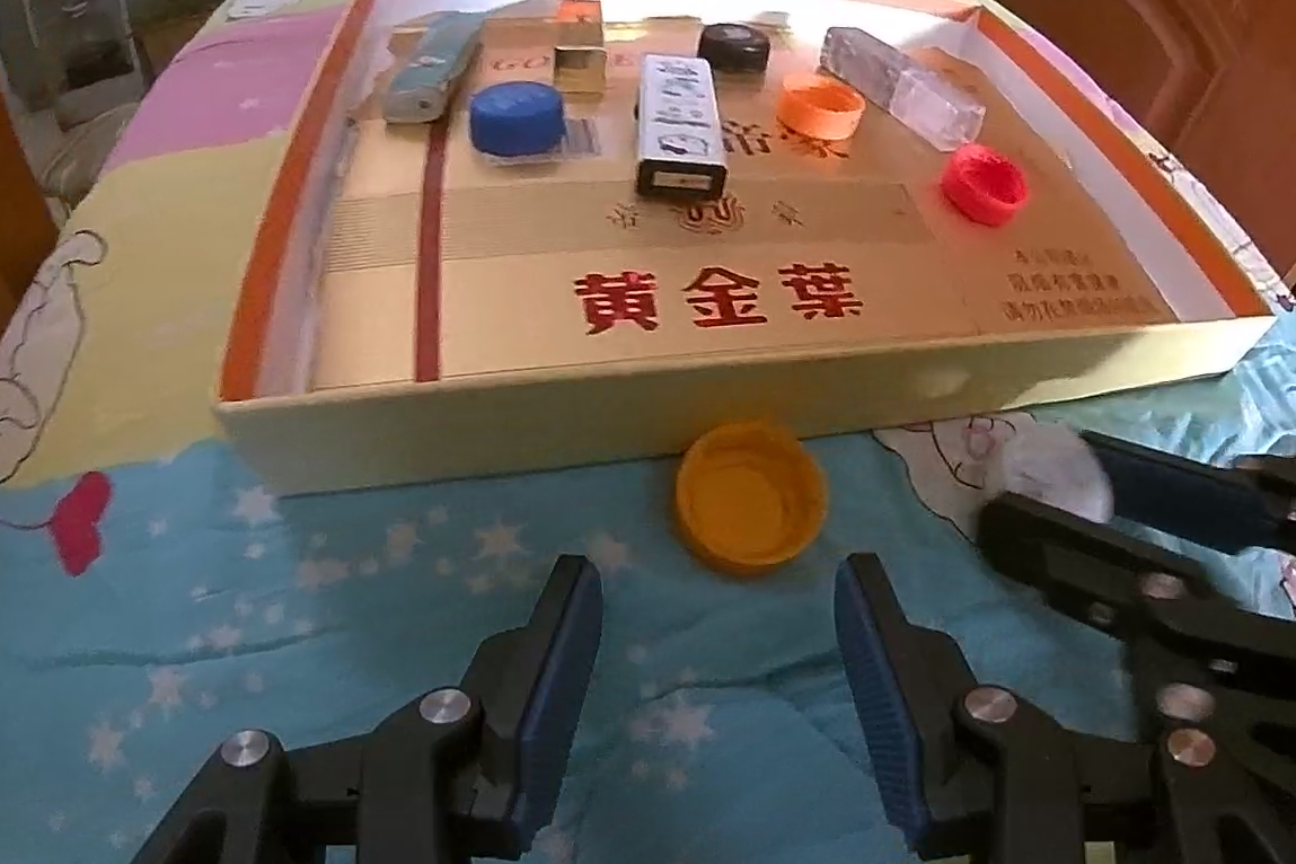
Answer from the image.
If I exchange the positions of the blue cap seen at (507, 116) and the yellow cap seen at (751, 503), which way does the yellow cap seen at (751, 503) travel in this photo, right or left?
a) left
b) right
a) left
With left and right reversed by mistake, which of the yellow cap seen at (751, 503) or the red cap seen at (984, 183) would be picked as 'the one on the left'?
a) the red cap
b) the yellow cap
a) the red cap
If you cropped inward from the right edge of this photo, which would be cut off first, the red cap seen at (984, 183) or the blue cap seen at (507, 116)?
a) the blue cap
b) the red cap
b) the red cap
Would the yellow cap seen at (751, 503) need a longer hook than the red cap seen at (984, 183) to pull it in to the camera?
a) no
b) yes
a) no
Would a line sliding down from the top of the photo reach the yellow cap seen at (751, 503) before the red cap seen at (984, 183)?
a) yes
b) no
b) no
